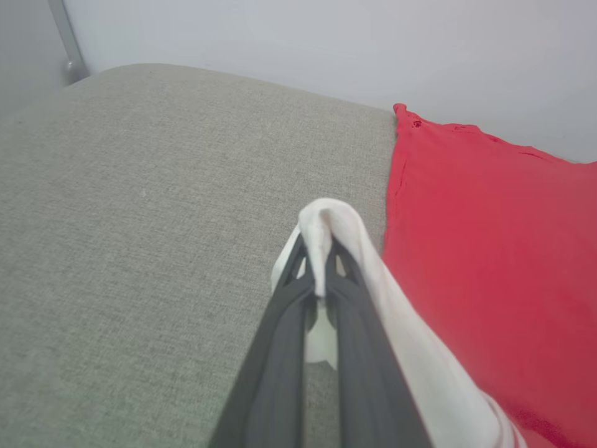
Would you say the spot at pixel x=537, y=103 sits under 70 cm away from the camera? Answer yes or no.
yes
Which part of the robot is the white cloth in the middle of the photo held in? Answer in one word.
Gripper
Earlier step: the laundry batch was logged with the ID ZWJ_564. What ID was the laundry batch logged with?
The laundry batch was logged with the ID ZWJ_564.
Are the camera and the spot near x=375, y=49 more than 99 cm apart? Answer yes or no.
no
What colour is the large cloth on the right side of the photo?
The large cloth on the right is red.
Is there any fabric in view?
Yes, there is.
